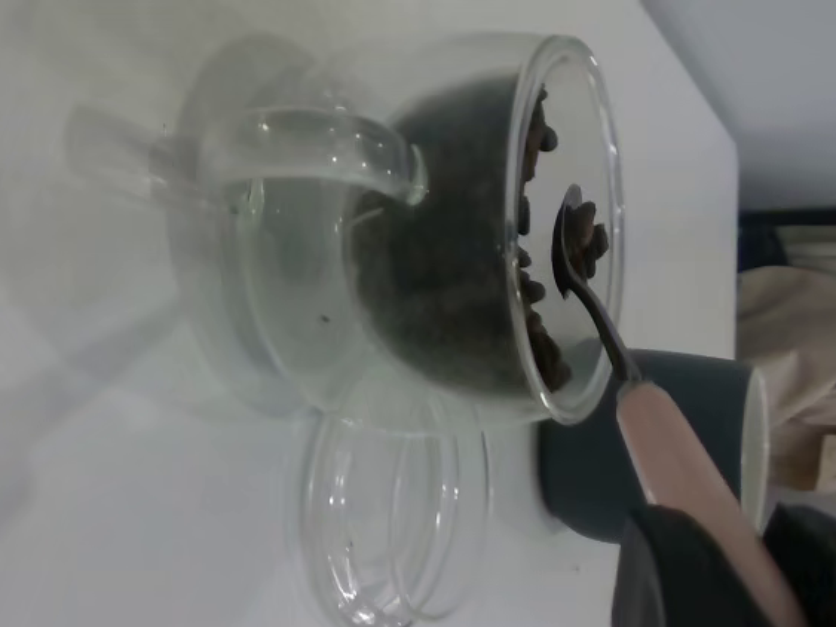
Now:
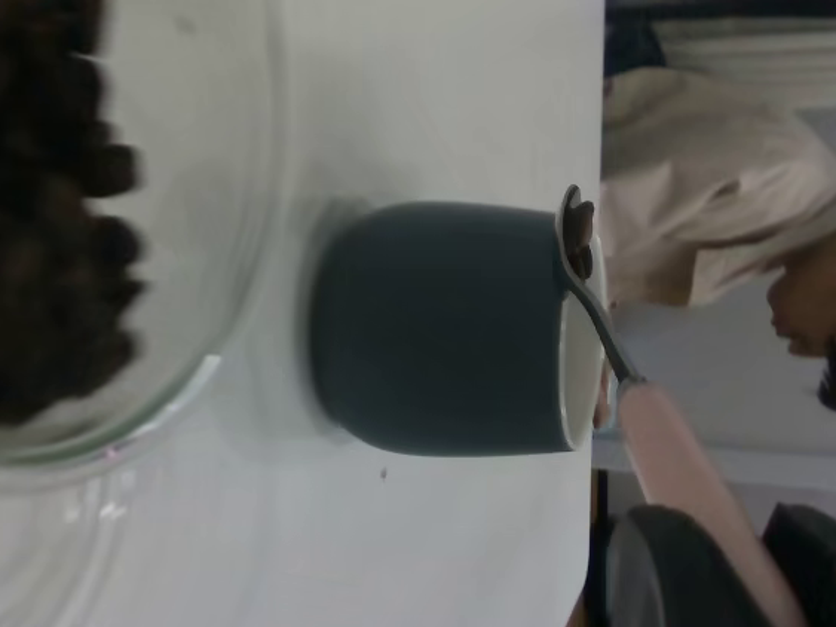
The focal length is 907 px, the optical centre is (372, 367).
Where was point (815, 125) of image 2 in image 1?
out of view
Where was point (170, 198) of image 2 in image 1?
hidden
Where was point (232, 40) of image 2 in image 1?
hidden
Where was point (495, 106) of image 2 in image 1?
[658, 287]
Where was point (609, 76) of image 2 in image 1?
[740, 271]
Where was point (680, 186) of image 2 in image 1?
[807, 373]
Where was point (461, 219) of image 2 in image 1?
[663, 357]
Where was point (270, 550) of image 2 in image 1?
[508, 601]
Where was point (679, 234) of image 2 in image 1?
[805, 418]
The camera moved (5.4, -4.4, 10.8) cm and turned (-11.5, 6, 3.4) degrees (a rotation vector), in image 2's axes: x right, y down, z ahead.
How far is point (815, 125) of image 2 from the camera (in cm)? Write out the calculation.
Same point in image 1: out of view, so can't triangulate
Depth by eye ≈ 117.2 cm
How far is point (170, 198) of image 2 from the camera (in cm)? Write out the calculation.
Same point in image 1: hidden, so can't triangulate
Depth by eye ≈ 24.7 cm
